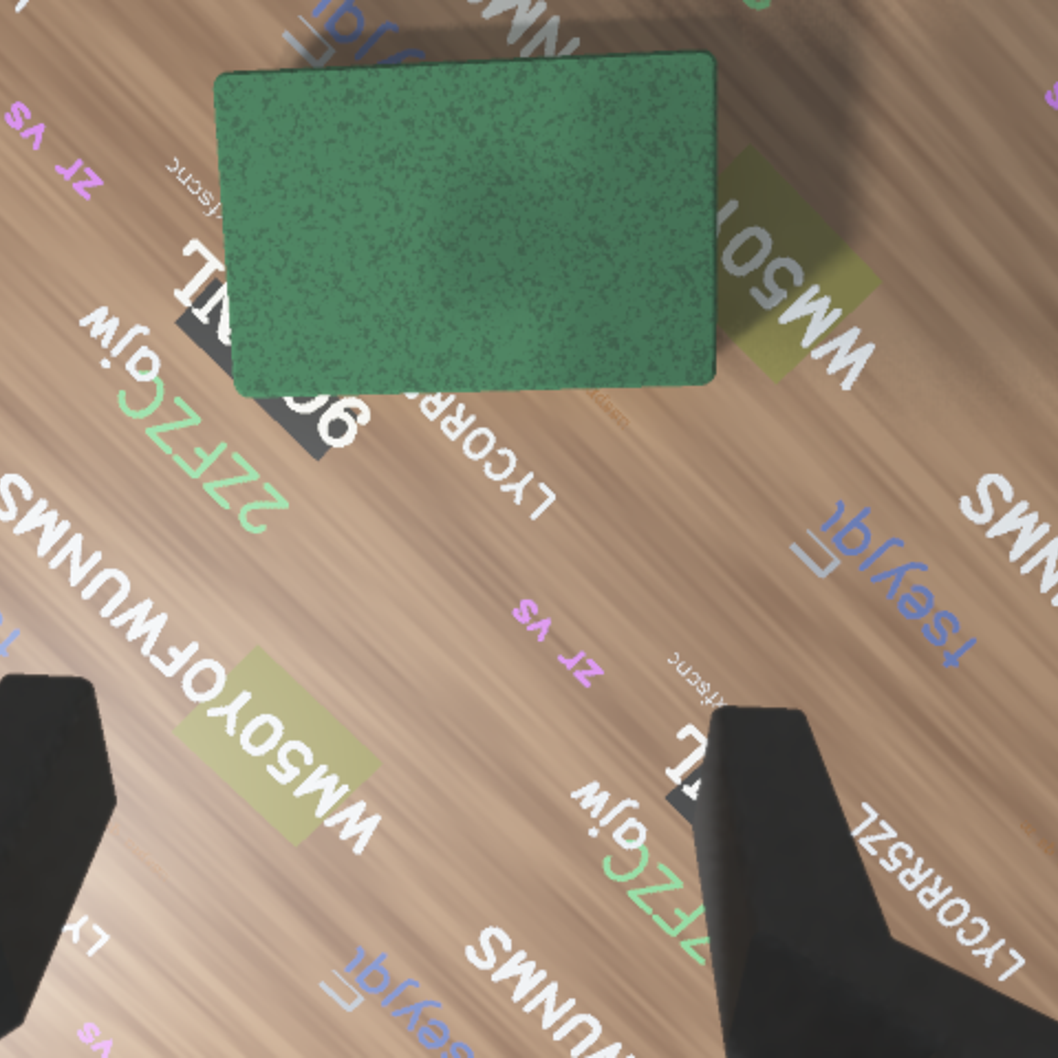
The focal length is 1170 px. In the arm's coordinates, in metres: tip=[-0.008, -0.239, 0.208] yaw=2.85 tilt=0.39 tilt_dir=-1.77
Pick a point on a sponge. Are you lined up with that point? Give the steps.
Sponge: at (470, 223)
Where the gripper would land: (500, 498)
Gap right in the image ~ -0.006 m
Gap up in the image ~ 0.062 m
Image right, in the arm's axes = (cos(yaw), sin(yaw)) = (cos(2.85), sin(2.85)) = (-0.958, 0.287)
Image up, in the arm's axes = (-sin(yaw), cos(yaw)) = (-0.287, -0.958)
Move = gap right * image right + gap up * image up = -0.006 * (-0.958, 0.287) + 0.062 * (-0.287, -0.958) = (-0.012, -0.061) m
New position = tip + move = (-0.008, -0.239) + (-0.012, -0.061) = (-0.020, -0.300) m
Distance to move = sqrt((-0.012)**2 + (-0.061)**2) = 0.062 m
Lined up (within 0.02 m)? 0.062 >= 0.02, so no
